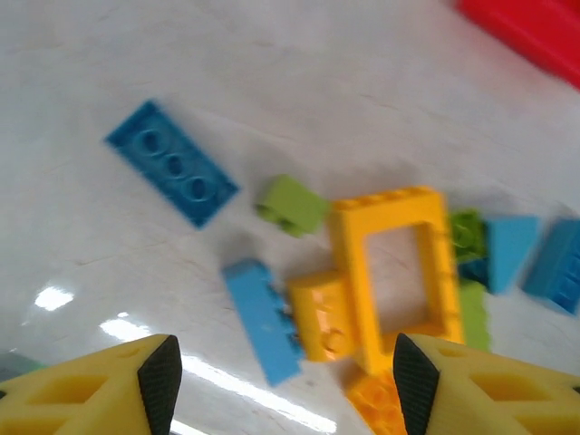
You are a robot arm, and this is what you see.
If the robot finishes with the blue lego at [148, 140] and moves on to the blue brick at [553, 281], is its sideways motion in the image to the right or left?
right
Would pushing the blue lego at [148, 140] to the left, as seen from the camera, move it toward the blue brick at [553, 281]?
no
